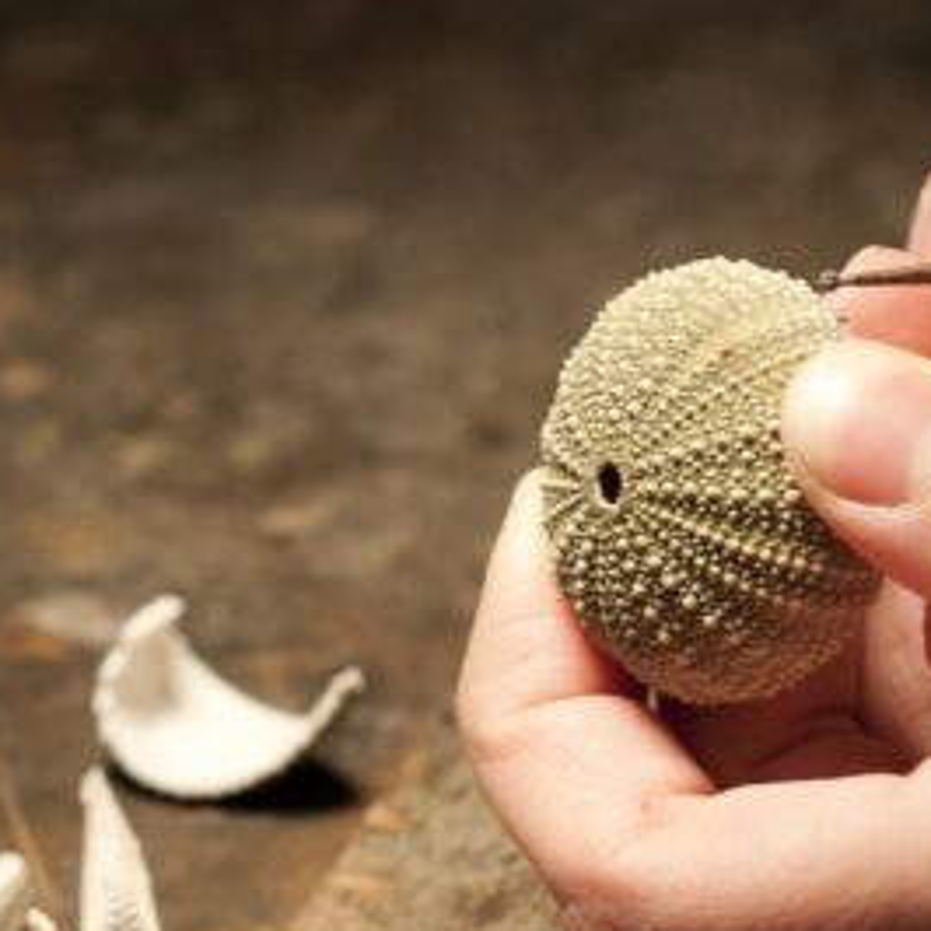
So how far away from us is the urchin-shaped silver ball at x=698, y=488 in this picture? 46.8 cm
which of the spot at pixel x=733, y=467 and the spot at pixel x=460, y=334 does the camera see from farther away the spot at pixel x=460, y=334
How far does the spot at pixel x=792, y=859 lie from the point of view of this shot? 46.1 cm
